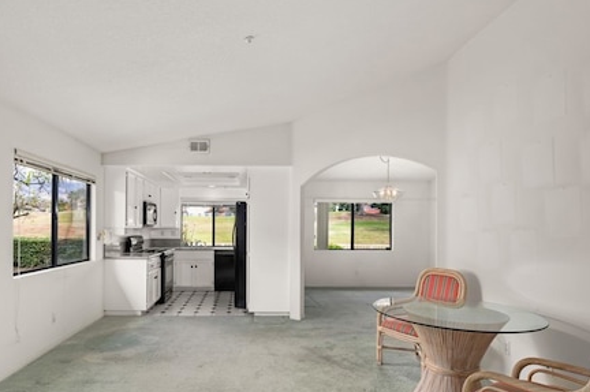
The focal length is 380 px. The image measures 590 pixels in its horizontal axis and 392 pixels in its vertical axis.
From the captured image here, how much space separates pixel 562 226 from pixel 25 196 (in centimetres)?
444

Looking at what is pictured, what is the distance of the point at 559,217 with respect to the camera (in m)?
2.86

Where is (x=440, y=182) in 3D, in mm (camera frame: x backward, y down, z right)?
(-4359, -123, 1526)

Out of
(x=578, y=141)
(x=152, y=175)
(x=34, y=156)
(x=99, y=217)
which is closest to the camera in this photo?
(x=578, y=141)

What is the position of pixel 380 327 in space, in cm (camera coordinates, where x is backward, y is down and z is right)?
(-369, 128, 80)

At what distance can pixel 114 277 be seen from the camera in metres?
5.08

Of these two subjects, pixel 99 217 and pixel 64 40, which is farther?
pixel 99 217

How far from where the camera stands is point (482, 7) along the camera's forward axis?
3.32 meters

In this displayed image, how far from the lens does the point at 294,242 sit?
5.34m

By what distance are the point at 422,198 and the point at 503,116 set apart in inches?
228

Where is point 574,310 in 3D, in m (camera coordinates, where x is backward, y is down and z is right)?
(-2.66, 0.76, 1.78)

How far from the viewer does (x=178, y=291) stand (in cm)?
723

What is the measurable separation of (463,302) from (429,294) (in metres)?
0.31

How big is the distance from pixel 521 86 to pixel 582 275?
150 centimetres

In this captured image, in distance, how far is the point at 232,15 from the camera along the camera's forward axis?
2398 millimetres

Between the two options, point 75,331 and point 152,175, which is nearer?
point 75,331

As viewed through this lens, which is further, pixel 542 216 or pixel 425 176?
pixel 425 176

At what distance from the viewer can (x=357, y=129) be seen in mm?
4797

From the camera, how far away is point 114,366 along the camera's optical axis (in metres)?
3.17

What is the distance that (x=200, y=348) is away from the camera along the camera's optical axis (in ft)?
12.5

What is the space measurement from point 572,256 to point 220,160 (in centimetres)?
392

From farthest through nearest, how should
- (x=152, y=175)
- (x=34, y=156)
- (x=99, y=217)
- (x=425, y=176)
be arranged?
(x=425, y=176)
(x=152, y=175)
(x=99, y=217)
(x=34, y=156)

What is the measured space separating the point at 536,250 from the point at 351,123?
8.11ft
